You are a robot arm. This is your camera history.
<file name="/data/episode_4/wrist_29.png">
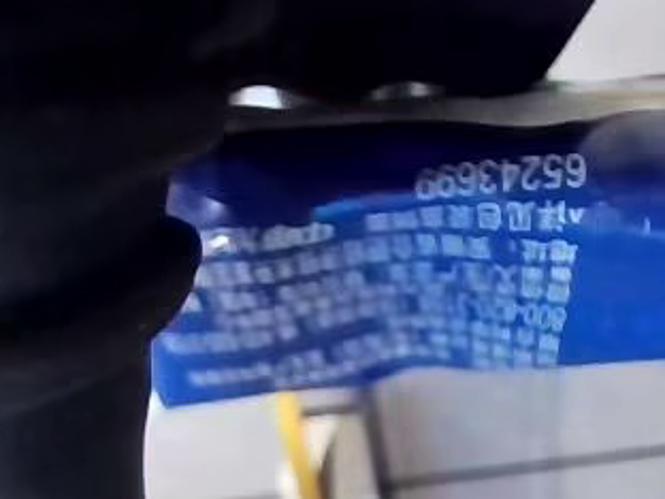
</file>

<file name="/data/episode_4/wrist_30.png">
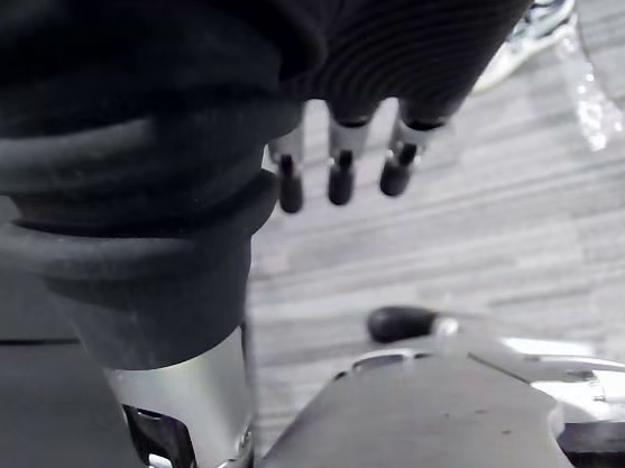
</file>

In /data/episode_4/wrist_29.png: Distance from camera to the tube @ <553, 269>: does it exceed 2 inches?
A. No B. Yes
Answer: B
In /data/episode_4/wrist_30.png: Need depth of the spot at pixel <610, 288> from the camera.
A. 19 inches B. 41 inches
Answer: A
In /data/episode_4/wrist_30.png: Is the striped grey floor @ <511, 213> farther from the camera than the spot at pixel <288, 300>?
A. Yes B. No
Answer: B
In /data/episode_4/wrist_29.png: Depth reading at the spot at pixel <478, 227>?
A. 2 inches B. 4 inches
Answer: B
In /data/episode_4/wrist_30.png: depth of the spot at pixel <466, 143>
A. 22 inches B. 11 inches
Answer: A
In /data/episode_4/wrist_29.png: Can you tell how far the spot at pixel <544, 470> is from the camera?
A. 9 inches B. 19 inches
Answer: B
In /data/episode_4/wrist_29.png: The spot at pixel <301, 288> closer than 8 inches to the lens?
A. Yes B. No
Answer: A
